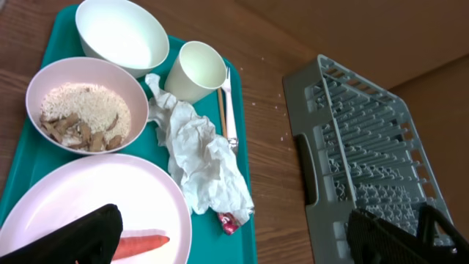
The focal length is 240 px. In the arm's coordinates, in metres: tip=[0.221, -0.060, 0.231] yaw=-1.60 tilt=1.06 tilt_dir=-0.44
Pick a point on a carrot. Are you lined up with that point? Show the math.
Carrot: pixel (134, 245)
Spot straight below the gripper: (109, 238)
Gap right in the image ≈ 0.023 m
Gap up in the image ≈ -0.006 m
Image right, in the arm's axes = (cos(yaw), sin(yaw)) = (cos(-1.60), sin(-1.60)) = (-0.029, -1.000)
Image up, in the arm's axes = (-sin(yaw), cos(yaw)) = (1.000, -0.029)
Move = gap right × image right + gap up × image up = 0.023 × (-0.029, -1.000) + (-0.006) × (1.000, -0.029) = (-0.007, -0.023) m
New position = tip + move = (0.221, -0.060) + (-0.007, -0.023) = (0.214, -0.083) m
Distance to move = √((-0.007)² + (-0.023)²) = 0.024 m
Lined up (within 0.02 m)? 0.024 ≥ 0.02, so no
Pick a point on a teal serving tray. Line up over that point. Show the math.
Teal serving tray: pixel (217, 248)
Spot straight below the gripper: (109, 238)
Gap right in the image ≈ 0.146 m
Gap up in the image ≈ -0.007 m
Image right, in the arm's axes = (cos(yaw), sin(yaw)) = (cos(-1.60), sin(-1.60)) = (-0.029, -1.000)
Image up, in the arm's axes = (-sin(yaw), cos(yaw)) = (1.000, -0.029)
Move = gap right × image right + gap up × image up = 0.146 × (-0.029, -1.000) + (-0.007) × (1.000, -0.029) = (-0.011, -0.146) m
New position = tip + move = (0.221, -0.060) + (-0.011, -0.146) = (0.210, -0.206) m
Distance to move = √((-0.011)² + (-0.146)²) = 0.146 m
Lined up already (within 0.02 m)? 0.146 ≥ 0.02, so no
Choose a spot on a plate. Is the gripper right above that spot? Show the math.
Plate: pixel (116, 179)
Spot straight below the gripper: (109, 238)
Gap right in the image ≈ -0.009 m (measured in the arm's xy plane; from this camera angle, the point appears right of the landing spot)
Gap up in the image ≈ 0.066 m
Image right, in the arm's axes = (cos(yaw), sin(yaw)) = (cos(-1.60), sin(-1.60)) = (-0.029, -1.000)
Image up, in the arm's axes = (-sin(yaw), cos(yaw)) = (1.000, -0.029)
Move = gap right × image right + gap up × image up = -0.009 × (-0.029, -1.000) + 0.066 × (1.000, -0.029) = (0.066, 0.007) m
New position = tip + move = (0.221, -0.060) + (0.066, 0.007) = (0.287, -0.053) m
Distance to move = √(0.066² + 0.007²) = 0.066 m
Lined up (within 0.02 m)? 0.066 ≥ 0.02, so no
